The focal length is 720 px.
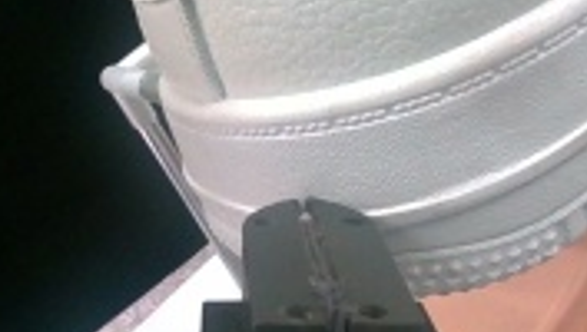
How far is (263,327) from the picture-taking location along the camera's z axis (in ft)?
0.26

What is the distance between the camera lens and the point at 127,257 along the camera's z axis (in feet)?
4.53

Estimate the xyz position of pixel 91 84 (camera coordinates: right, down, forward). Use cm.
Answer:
(-35.0, -13.9, 123.4)

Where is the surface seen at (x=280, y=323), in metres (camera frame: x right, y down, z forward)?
(-0.002, 0.017, 0.079)

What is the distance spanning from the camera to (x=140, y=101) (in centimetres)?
28.6

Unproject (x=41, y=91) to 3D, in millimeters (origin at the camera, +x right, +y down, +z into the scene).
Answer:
(-424, -125, 1193)

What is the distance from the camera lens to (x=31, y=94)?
118.6 cm

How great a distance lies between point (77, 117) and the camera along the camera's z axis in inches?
48.84

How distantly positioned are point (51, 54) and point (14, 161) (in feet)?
0.63

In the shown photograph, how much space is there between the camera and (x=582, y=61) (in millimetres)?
122

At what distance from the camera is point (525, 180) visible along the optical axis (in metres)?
0.11

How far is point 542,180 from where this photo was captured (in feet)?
0.37

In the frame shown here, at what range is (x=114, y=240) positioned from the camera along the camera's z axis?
1353 mm
